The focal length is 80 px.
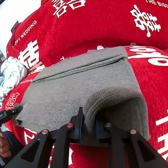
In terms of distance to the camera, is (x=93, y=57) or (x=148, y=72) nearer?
(x=148, y=72)

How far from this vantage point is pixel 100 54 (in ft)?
0.948

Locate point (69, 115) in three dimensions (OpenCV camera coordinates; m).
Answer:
(-0.028, 0.056, 0.139)

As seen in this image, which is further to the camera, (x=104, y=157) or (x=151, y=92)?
(x=151, y=92)

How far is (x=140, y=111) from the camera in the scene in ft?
0.302

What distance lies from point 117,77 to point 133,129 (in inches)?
5.02

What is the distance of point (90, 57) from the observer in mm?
294

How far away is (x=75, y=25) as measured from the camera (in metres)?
0.363

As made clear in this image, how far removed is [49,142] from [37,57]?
651mm

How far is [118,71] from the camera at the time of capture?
0.602ft

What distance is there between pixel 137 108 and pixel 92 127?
7.0 centimetres

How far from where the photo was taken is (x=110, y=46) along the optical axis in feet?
1.331

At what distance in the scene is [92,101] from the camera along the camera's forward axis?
3.89 inches

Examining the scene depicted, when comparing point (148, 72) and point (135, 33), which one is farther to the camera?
point (135, 33)

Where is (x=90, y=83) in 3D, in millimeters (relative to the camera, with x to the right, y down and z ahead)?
(15, 0, 190)

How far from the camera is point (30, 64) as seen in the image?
0.601 meters

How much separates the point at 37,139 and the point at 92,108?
71 mm
